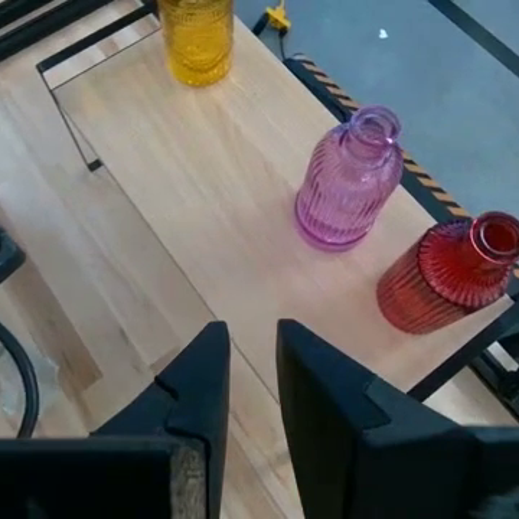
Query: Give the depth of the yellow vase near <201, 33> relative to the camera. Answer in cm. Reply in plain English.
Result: Approximately 38.3 centimetres.
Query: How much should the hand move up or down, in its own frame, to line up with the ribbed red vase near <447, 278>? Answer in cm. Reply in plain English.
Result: For the arm to point straight at the ribbed red vase near <447, 278>, its up/down shift in the gripper's frame is 5.1 centimetres down.
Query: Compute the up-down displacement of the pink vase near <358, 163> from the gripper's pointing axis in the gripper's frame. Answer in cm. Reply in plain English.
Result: Moving 1.0 centimetres up aligns it.
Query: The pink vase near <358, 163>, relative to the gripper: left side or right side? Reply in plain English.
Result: The answer is right.
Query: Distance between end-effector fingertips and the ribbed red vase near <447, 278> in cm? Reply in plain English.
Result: Looks like 21.2 centimetres.
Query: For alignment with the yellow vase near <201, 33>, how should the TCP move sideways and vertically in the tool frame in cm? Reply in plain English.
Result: Move 1.7 centimetres to the left and 9.6 centimetres up to align with the yellow vase near <201, 33>.
